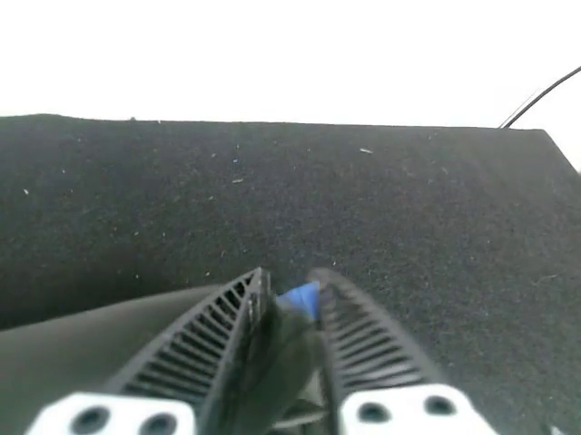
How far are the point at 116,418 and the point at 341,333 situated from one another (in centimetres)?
4.9

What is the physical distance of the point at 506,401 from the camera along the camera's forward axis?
0.215m

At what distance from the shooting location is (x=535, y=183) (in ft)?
1.035

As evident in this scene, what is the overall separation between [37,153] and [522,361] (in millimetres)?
296

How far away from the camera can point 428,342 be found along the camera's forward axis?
22.3 centimetres

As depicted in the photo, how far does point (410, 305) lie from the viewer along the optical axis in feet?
0.764

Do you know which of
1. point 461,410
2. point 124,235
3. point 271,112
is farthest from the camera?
point 271,112

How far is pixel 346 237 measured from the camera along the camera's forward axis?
0.816ft

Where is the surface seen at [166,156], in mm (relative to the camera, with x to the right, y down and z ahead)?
(-73, -34, 252)

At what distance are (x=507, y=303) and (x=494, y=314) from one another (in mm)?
14

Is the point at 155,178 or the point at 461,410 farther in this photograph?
the point at 155,178

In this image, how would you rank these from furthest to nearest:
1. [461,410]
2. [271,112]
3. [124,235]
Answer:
1. [271,112]
2. [124,235]
3. [461,410]

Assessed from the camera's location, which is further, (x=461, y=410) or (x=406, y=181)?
(x=406, y=181)

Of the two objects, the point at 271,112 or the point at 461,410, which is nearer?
the point at 461,410

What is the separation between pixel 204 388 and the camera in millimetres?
83

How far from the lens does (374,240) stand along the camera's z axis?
0.828 ft

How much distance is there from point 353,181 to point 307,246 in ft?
0.209

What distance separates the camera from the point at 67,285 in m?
0.200

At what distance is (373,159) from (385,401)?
0.760ft

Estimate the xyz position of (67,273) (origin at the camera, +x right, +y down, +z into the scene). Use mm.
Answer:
(-107, 30, 203)

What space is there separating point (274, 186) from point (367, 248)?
0.069 meters

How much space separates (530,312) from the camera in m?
0.250

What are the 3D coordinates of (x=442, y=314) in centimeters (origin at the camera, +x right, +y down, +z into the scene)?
(8.8, 5.8, 23.5)
